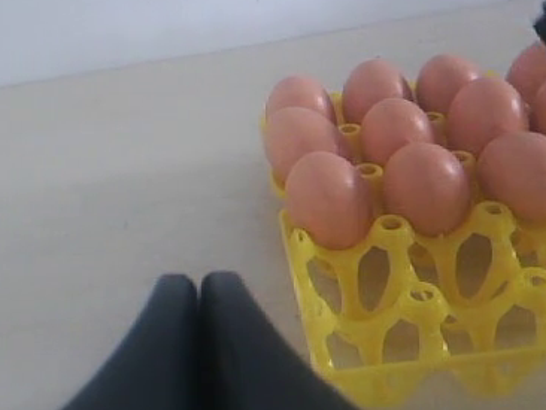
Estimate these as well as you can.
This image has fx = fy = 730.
**How far into the scene is pixel x=445, y=325, counting from the camera? Use m. Answer in JSON.**
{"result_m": 0.334}

**Looking at this photo, would you say pixel x=509, y=245 is nearer to the camera than pixel x=270, y=12? Answer in JSON.**
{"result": true}

**Estimate the camera's range to pixel x=402, y=182. Use m. Answer in JSON.**
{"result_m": 0.372}

